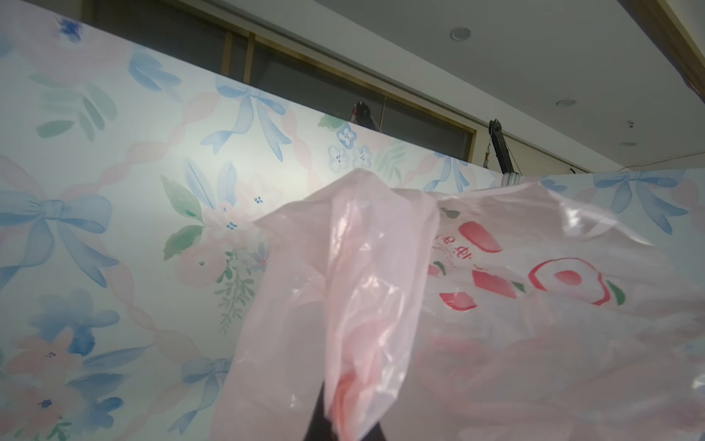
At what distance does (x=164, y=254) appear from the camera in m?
0.476

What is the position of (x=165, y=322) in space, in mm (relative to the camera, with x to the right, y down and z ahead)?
(-363, 177, 491)

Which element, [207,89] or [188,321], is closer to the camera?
[207,89]

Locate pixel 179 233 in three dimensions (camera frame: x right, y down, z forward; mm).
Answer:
(-328, 12, 483)

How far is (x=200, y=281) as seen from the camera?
51.1 cm

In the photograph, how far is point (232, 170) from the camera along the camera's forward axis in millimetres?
509

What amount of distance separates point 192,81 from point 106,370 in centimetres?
52.9

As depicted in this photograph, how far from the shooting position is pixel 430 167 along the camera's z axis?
0.737 meters

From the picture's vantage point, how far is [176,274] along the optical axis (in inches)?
19.28

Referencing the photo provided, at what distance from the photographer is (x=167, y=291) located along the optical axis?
487mm

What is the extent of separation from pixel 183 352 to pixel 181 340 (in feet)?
0.088

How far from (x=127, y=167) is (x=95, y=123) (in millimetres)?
73

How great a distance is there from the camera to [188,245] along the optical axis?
493mm

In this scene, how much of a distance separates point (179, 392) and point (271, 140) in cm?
53.4

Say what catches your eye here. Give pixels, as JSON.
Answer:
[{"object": "grey ceiling", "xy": [496, 57]}]

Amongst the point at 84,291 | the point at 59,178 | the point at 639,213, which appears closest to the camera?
the point at 59,178

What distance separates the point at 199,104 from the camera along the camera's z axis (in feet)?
1.531

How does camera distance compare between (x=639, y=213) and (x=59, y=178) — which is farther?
(x=639, y=213)
